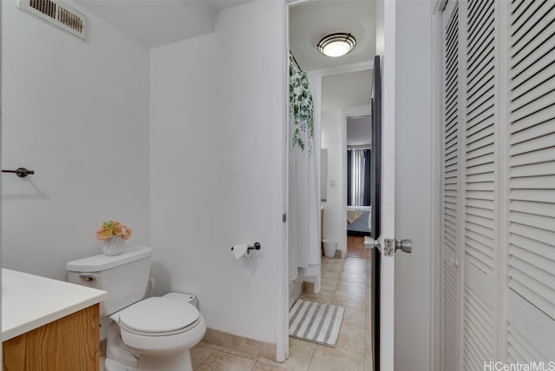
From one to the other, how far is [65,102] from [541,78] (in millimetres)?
2050

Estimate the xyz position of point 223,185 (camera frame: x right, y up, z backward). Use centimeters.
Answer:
(-37, 0, -184)

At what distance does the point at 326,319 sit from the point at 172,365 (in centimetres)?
122

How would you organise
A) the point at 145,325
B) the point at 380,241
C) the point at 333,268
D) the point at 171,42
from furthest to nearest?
the point at 333,268
the point at 171,42
the point at 145,325
the point at 380,241

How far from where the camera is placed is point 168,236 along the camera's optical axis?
6.62 feet

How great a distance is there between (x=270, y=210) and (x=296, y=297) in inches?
48.2

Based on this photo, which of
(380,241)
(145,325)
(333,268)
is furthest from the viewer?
(333,268)

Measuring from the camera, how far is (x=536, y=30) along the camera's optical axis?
66cm

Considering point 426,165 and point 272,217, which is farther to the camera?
point 272,217

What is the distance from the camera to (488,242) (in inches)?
34.4

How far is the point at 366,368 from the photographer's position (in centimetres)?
163

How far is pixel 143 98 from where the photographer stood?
6.61ft

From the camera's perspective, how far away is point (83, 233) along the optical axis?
1626 millimetres

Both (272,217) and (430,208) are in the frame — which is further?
(272,217)

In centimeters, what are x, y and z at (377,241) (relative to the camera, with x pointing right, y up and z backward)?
(42, -23, -113)

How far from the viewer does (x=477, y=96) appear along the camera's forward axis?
0.96 m

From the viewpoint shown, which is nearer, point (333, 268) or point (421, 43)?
point (421, 43)

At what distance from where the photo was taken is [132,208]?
6.32 feet

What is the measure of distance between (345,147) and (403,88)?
2584 mm

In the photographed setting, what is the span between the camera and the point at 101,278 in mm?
1443

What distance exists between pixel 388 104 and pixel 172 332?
4.58ft

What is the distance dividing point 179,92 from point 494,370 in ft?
7.14

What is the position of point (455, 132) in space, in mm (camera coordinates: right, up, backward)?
(783, 232, -1187)
